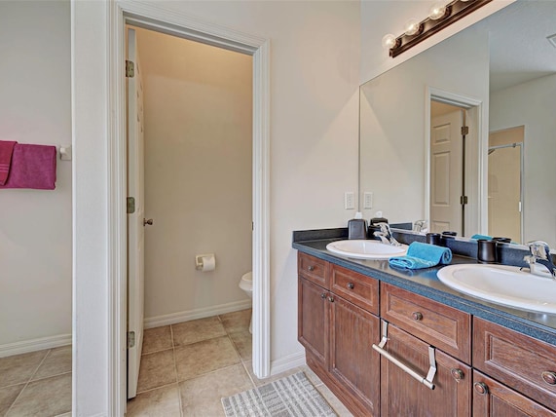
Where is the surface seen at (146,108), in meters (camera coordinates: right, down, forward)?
(-1.11, -0.85, 2.32)

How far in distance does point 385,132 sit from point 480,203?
823mm

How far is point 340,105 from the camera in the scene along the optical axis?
1922 millimetres

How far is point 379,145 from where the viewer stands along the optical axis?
1918mm

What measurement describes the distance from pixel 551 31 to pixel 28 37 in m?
3.02

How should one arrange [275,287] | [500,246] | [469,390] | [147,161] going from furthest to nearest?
[147,161] → [275,287] → [500,246] → [469,390]

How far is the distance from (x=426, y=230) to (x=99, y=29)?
2.02m

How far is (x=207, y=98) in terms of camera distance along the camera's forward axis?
2554 mm

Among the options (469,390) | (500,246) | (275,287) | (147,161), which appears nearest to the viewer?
(469,390)

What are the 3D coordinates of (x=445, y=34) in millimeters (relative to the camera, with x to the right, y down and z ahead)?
(941, -974, 1468)

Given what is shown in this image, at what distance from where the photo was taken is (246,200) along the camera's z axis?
9.07 ft

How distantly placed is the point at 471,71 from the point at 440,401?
59.1 inches

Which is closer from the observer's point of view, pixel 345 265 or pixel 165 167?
pixel 345 265

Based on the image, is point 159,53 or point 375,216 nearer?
point 375,216

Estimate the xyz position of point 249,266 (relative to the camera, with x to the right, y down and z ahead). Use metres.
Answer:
(-0.29, 0.60, 2.78)

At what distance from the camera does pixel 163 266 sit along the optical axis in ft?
7.97

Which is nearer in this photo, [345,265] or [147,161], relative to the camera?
[345,265]

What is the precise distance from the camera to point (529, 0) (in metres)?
1.11

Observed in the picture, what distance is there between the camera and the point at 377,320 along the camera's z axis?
1.14 metres

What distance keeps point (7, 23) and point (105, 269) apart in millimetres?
1917

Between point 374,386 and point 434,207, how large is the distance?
1.02 metres

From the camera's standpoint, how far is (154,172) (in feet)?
7.77

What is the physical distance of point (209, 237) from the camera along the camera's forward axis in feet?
8.59
